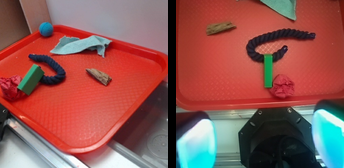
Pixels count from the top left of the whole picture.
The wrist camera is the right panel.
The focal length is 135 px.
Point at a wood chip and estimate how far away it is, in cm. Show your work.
Location: (220, 28)
Edge pixels: (206, 30), (233, 24)
Size in pixels = sqrt((233 - 206)^2 + (30 - 24)^2) = 28 px
Real size: about 5.9 cm
Depth = focal length * real size / size in pixels = 135 * 5.9 / 28 = 28.4 cm
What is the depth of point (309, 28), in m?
0.30
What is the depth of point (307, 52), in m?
0.29
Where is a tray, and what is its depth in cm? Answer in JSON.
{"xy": [191, 78], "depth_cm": 28.4}
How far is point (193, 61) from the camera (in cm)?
28.7
